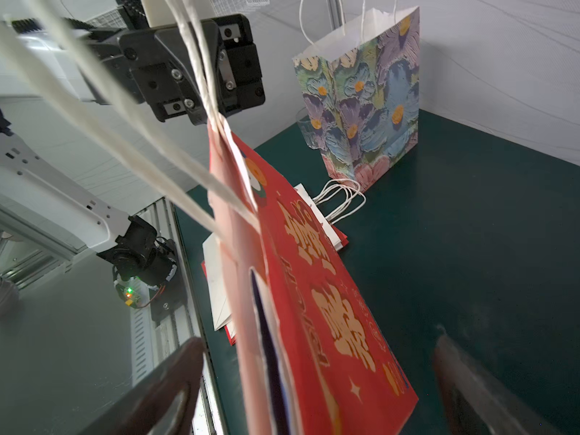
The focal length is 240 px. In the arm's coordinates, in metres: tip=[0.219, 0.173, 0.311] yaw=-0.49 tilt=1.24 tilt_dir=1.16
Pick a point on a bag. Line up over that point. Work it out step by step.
Bag: pixel (359, 85)
Going straight down, the gripper lands at: (371, 430)
Offset right in the picture ≈ 0.055 m (as if seen from straight overhead; perspective puts the point's pixel left of the landing spot)
Offset up in the picture ≈ 0.408 m
Picture right, in the arm's axes = (cos(yaw), sin(yaw)) = (cos(-0.49), sin(-0.49)) = (0.882, -0.471)
Picture up, in the arm's axes = (-sin(yaw), cos(yaw)) = (0.471, 0.882)
Move = offset right * picture right + offset up * picture up = 0.055 * (0.882, -0.471) + 0.408 * (0.471, 0.882) = (0.241, 0.334) m
Target = tip + move = (0.219, 0.173) + (0.241, 0.334) = (0.460, 0.507) m
Length of the move = sqrt(0.241^2 + 0.334^2) = 0.412 m
Lined up before the move (within 0.02 m)? 0.412 >= 0.02, so no
